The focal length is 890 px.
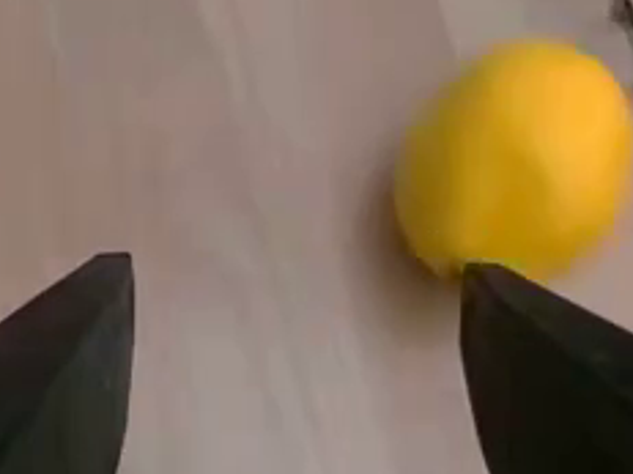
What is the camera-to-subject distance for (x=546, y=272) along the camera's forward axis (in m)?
0.214

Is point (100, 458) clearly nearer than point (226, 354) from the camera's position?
Yes

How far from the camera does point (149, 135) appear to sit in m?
0.236

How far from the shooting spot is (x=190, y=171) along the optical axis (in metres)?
0.235

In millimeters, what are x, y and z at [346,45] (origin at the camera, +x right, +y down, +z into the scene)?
(8, -57, 262)

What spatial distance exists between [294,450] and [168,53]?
0.113 m

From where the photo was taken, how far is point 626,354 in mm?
84

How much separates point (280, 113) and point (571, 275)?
9.0 centimetres

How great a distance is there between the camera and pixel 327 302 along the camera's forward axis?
0.229 metres

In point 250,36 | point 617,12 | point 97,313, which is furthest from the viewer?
point 617,12

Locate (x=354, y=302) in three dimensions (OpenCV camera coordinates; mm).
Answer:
(9, 16, 231)

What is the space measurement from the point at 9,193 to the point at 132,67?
0.167 feet

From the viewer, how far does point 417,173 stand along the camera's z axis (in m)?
0.217

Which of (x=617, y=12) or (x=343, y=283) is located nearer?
(x=343, y=283)

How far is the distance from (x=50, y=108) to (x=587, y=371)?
0.185 m

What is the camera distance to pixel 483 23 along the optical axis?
0.909ft

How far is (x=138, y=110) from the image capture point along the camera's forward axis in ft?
0.781

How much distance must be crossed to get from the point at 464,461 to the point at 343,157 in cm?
8.4

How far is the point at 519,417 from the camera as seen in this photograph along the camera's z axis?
0.095 metres

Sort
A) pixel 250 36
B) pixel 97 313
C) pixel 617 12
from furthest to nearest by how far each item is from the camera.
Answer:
pixel 617 12
pixel 250 36
pixel 97 313

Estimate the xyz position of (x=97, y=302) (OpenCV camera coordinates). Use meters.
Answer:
(-0.022, 0.007, 0.088)

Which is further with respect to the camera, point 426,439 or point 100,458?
point 426,439

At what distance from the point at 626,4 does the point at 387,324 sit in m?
0.142
